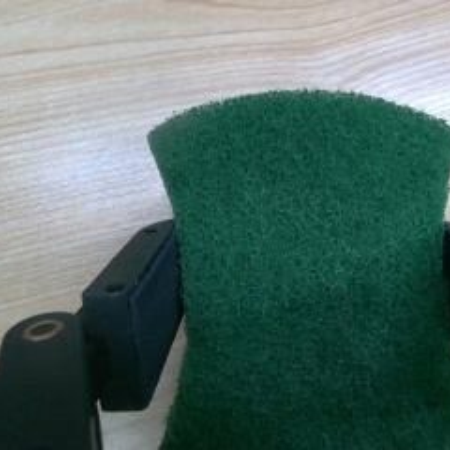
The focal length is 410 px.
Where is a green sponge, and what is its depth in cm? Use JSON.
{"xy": [304, 173], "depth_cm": 8.2}
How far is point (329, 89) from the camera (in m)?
0.14
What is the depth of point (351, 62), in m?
0.15
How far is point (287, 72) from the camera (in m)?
0.14
